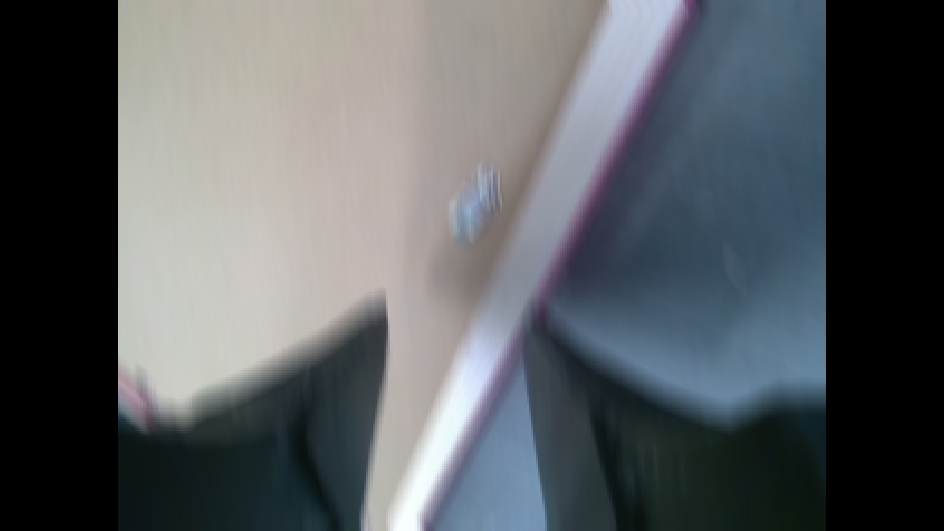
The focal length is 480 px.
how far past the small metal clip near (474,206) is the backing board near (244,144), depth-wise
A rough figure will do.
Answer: 4 cm
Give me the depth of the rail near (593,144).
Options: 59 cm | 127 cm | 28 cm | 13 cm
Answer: 13 cm
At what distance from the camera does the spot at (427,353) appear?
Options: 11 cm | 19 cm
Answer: 19 cm
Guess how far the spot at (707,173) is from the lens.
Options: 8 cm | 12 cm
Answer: 12 cm
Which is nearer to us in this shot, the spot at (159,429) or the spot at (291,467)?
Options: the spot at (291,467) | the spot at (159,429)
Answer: the spot at (159,429)
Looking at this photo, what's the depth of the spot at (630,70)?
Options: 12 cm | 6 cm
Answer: 12 cm
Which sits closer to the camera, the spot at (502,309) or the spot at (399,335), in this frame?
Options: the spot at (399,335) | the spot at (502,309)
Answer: the spot at (502,309)
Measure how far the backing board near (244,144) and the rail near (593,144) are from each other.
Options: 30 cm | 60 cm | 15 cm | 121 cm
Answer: 15 cm
